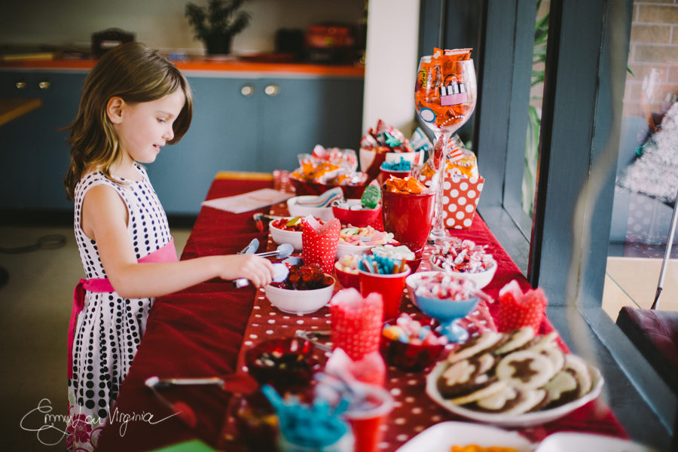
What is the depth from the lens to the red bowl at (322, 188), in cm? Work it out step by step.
Edge pixels: (291, 183), (364, 189)
Actual size across the view ≈ 22.2 cm
Size in pixels = √((364 − 291)² + (189 − 183)²) = 73 px
Focal length ≈ 570 px
Distance from the camera = focal length × actual size ÷ size in pixels = 570 × 22.2 ÷ 73 = 173.3 cm
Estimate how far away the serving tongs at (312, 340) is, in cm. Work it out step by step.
Edge pixels: (295, 334), (330, 335)
Actual size across the view ≈ 5.6 cm
Size in pixels = √((330 − 295)² + (335 − 334)²) = 35 px
Distance from the camera = focal length × actual size ÷ size in pixels = 570 × 5.6 ÷ 35 = 91.2 cm
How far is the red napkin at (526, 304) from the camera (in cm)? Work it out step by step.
Edge pixels: (514, 279), (514, 330)
Actual size across the view ≈ 7.7 cm
Size in pixels = 330 − 279 = 51 px
Distance from the camera = focal length × actual size ÷ size in pixels = 570 × 7.7 ÷ 51 = 86.1 cm
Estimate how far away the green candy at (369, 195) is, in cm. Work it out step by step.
Edge pixels: (371, 185), (371, 208)
Actual size across the view ≈ 6.0 cm
Size in pixels = 208 − 185 = 23 px
Distance from the camera = focal length × actual size ÷ size in pixels = 570 × 6.0 ÷ 23 = 148.7 cm
